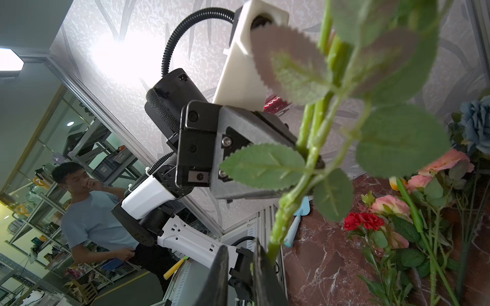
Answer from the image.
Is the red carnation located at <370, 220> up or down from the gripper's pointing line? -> down
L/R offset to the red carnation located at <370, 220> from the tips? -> right 264 millimetres
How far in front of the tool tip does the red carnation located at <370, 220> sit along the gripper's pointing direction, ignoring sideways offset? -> 197 millimetres
